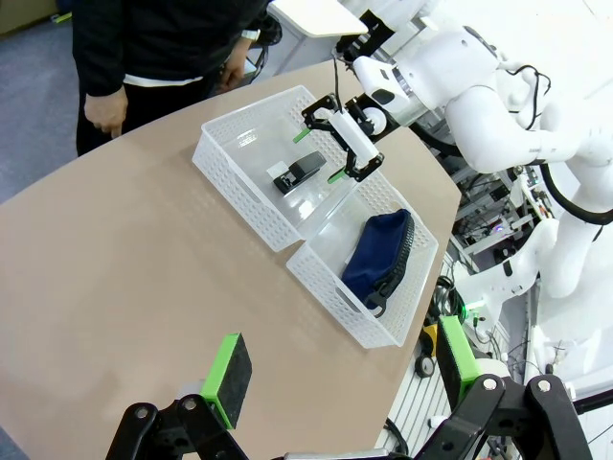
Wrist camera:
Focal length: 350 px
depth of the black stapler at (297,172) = 22.9 in.
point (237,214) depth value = 20.1 in.
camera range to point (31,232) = 12.4 in.
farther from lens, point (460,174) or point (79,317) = Point (460,174).
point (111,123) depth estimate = 22.0 in.
